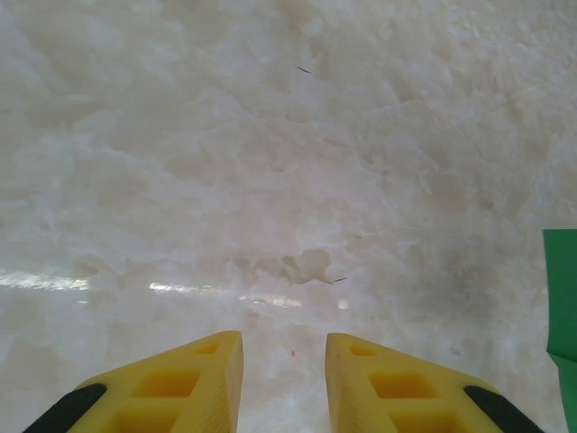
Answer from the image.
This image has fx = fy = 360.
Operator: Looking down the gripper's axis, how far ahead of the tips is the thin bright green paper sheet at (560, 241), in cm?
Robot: About 15.0 cm.
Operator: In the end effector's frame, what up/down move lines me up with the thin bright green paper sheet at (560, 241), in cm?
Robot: Down: 5.1 cm.
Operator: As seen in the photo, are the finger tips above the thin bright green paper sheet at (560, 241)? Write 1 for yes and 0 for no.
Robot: 0.
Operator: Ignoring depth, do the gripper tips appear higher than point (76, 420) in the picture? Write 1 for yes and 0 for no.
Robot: 1.
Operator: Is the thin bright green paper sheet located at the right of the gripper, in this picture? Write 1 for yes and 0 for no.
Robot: 1
